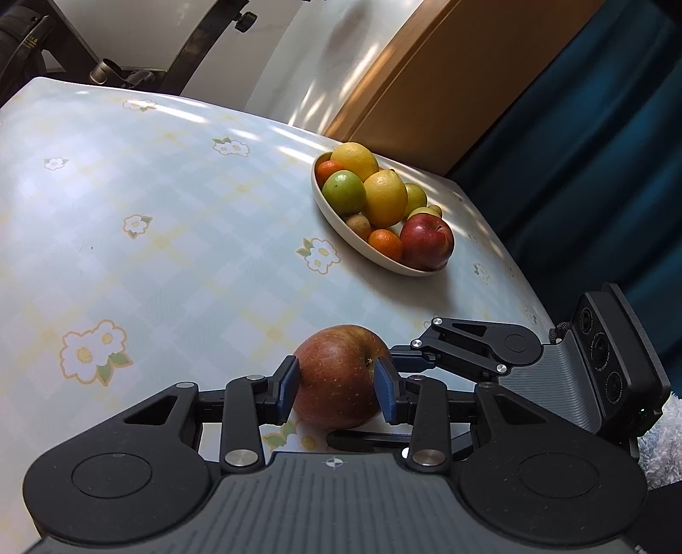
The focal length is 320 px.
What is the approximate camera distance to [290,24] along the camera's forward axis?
730mm

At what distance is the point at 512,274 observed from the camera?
1.850 feet

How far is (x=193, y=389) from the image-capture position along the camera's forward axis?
89mm

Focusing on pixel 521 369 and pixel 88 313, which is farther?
pixel 521 369

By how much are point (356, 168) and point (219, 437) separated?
305 mm

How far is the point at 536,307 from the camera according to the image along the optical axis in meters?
0.55

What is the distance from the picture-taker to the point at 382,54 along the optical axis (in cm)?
44.5

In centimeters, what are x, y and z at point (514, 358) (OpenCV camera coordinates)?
(12.4, 4.8, 19.2)

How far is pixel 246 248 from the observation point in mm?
247

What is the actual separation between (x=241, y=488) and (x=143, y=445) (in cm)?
2.7

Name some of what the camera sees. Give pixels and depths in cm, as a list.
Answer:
- table [149,239]: 20.1 cm
- oval cream bowl [341,226]: 29.3 cm
- dark red apple [339,377]: 14.9 cm

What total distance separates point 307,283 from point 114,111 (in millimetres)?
297

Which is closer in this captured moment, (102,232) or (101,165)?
(102,232)

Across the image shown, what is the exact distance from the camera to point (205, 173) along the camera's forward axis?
10.66 inches

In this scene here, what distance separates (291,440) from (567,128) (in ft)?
2.65

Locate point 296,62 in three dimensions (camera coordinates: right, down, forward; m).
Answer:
(-0.108, -0.612, 0.698)

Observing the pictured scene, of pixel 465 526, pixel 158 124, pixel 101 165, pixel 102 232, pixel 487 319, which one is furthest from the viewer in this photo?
pixel 487 319

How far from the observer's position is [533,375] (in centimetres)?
17.7
